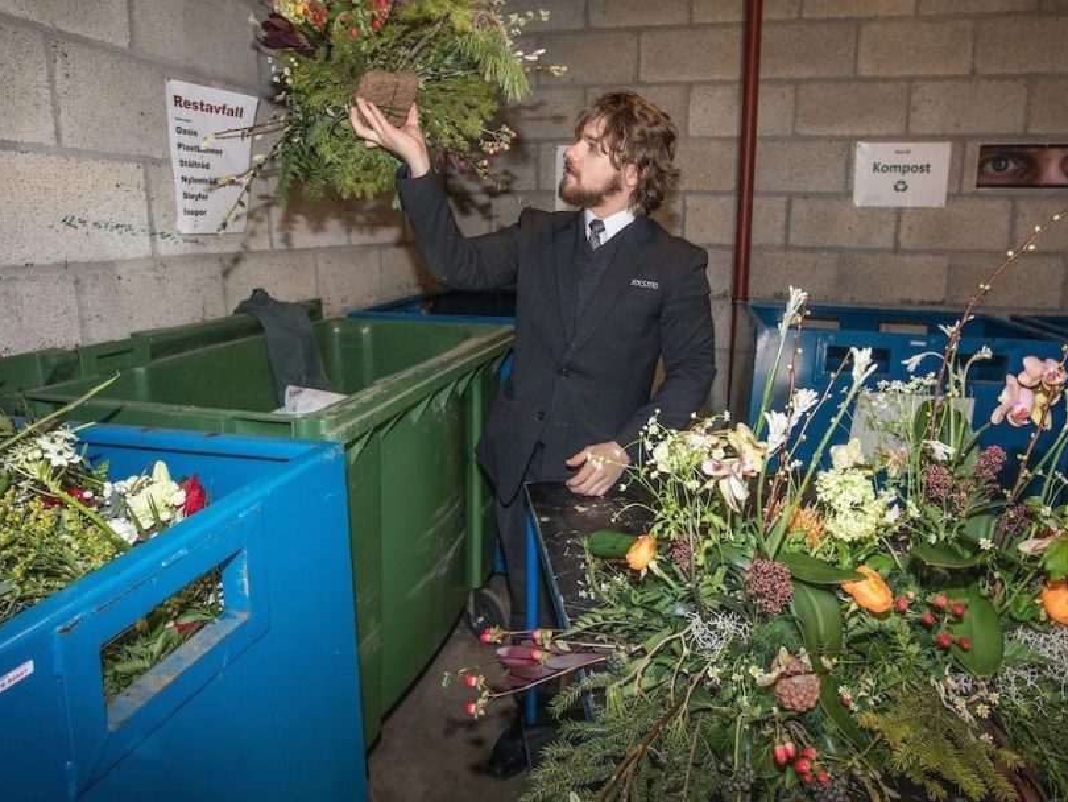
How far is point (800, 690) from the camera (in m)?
0.794
